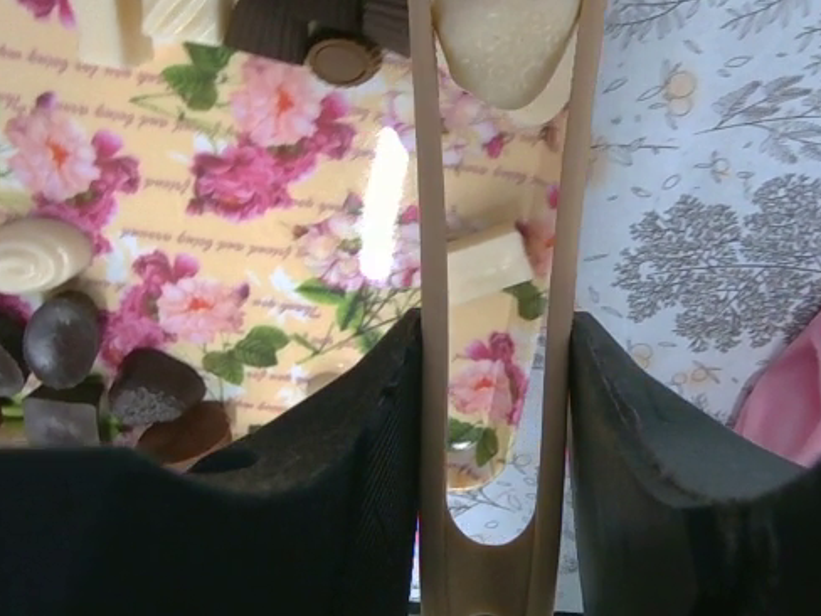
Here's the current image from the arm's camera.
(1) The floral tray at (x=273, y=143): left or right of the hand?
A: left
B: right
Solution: A
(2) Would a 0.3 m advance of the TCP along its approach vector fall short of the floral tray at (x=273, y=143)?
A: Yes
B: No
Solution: B
